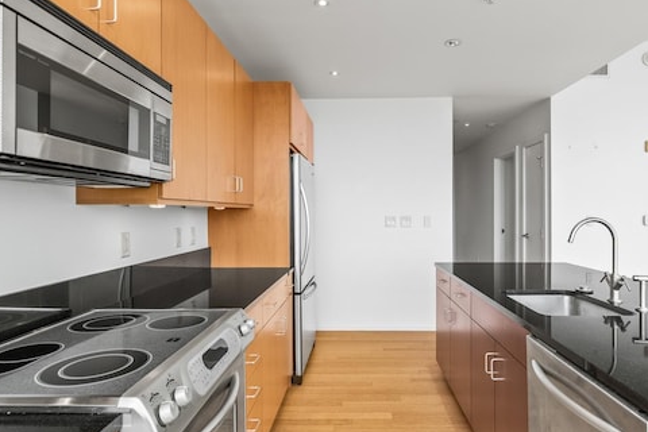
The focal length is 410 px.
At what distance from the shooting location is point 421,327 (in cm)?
427

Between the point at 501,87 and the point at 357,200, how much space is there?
5.90 ft

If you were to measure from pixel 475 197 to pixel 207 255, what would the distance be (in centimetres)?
567

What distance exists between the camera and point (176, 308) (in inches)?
69.0

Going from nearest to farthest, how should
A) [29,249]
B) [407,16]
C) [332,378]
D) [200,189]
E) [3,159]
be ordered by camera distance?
[3,159], [29,249], [200,189], [407,16], [332,378]

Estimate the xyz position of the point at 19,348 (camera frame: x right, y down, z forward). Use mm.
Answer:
(-880, 387, 1264)

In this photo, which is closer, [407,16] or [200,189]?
[200,189]

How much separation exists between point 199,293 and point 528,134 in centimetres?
432

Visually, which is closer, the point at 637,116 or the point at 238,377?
the point at 238,377

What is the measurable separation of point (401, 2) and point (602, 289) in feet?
6.14

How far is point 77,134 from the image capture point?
1.18 metres

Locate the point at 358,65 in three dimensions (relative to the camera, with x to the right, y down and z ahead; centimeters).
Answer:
(29, -122, 337)

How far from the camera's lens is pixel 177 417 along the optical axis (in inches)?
39.1

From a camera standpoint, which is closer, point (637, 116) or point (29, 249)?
point (29, 249)

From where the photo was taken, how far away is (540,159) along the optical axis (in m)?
4.50

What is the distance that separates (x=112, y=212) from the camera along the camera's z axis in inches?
79.3

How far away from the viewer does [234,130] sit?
8.60 feet

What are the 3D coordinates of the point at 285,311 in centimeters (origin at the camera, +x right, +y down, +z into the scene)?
(-25, 64, 279)

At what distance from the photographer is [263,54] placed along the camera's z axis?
10.5 ft

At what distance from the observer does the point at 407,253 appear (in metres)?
4.30

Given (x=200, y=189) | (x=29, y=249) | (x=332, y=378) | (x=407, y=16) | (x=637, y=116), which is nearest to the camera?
(x=29, y=249)

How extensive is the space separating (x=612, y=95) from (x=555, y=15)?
2.28 m

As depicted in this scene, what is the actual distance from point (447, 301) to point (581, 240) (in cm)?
234
